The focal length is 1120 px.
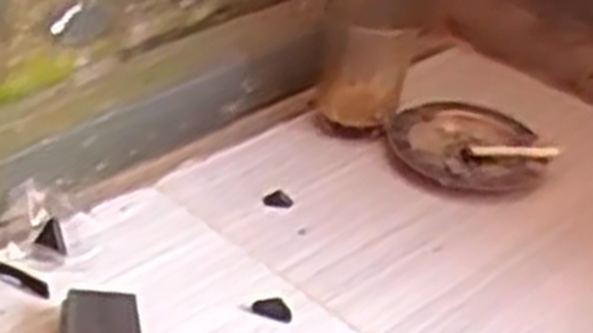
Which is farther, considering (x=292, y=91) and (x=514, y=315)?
(x=292, y=91)

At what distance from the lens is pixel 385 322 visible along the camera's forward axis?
682 millimetres

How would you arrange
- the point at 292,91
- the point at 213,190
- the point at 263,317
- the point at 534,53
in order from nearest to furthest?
the point at 263,317, the point at 213,190, the point at 292,91, the point at 534,53

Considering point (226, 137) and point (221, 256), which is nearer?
point (221, 256)

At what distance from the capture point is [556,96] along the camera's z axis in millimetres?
937

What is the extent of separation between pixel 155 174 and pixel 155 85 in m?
0.083

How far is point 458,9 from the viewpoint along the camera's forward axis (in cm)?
100.7

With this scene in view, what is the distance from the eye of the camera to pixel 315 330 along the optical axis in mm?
667

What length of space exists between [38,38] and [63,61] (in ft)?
0.103

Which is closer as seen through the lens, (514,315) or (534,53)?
(514,315)

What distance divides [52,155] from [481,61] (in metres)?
0.419

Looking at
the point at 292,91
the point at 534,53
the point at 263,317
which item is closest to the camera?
the point at 263,317

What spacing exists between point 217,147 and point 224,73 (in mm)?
56

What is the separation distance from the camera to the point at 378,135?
842 millimetres

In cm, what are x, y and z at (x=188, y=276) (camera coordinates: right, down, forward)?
(-6.7, 6.8, 69.5)

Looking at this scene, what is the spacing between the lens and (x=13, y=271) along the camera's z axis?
0.667 meters

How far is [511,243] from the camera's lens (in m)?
0.772

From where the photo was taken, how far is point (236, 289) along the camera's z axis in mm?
691

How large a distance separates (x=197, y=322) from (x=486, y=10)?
1.537ft

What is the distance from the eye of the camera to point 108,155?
2.494 ft

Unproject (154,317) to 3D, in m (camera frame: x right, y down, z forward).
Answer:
(-0.083, 0.089, 0.653)

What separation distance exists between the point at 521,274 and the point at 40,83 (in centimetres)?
34.6

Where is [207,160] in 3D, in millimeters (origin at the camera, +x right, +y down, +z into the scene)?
(-64, -5, 805)
